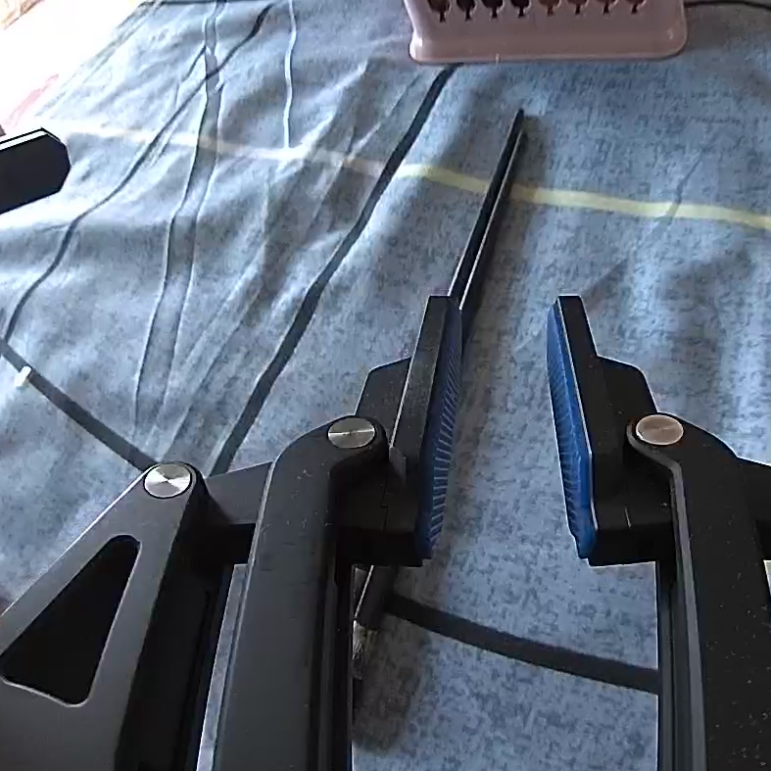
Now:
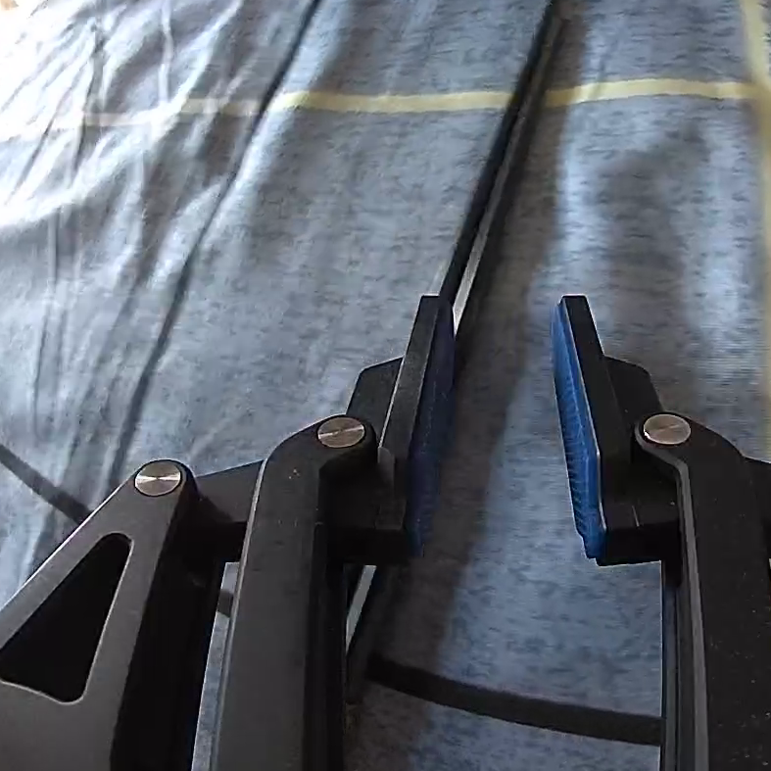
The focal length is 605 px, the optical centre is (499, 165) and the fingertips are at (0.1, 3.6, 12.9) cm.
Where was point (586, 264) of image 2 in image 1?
[654, 341]
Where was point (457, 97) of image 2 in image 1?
[560, 194]
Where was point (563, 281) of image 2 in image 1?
[636, 348]
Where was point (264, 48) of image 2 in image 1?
[387, 117]
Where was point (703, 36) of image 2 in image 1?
[758, 177]
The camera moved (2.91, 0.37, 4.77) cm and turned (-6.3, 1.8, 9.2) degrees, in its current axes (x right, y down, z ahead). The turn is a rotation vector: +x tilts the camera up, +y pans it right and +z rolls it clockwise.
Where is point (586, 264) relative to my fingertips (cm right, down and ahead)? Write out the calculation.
Same point in image 1: (654, 341)
Lens distortion: too large to triangulate
Estimated depth ≈ 14.1 cm
Right of the camera = (x - centre x) · depth / focal length = (586 - 499) · 14.1 / 605 = 2.0 cm
Down from the camera = (y - centre y) · depth / focal length = (264 - 165) · 14.1 / 605 = 2.3 cm
From the fingertips = (right, down, depth) - fingertips = (2.0, 2.3, 14.1) - (0.1, 3.6, 12.9) = (1.9, -1.3, 1.2) cm
Is that point where the fingertips would close? maybe
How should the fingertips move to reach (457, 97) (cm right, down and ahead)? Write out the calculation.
Same point in image 1: (560, 194)
Lens distortion: small
With the camera's turn undone = (560, 194) rotated by (6.3, -1.8, -9.2) degrees = (540, 119)
Disparity in x = 540 - 457 = 83 px
Pixels from centre = 540 - 499 = 41 px
Depth = (focal length · move right - pixels from centre · move ahead) / disparity = (605 · 2.91 - 41 · 4.77) / 83 = (1760.55 - 195.57) / 83 = 1564.98 / 83 = 18.9 cm
Right of the camera = (x - centre x) · depth / focal length = (457 - 499) · 18.9 / 605 = -1.3 cm
Down from the camera = (y - centre y) · depth / focal length = (97 - 165) · 18.9 / 605 = -2.1 cm
From the fingertips = (right, down, depth) - fingertips = (-1.3, -2.1, 18.9) - (0.1, 3.6, 12.9) = (-1.4, -5.7, 6.0) cm
Is that point where the fingertips would close? no
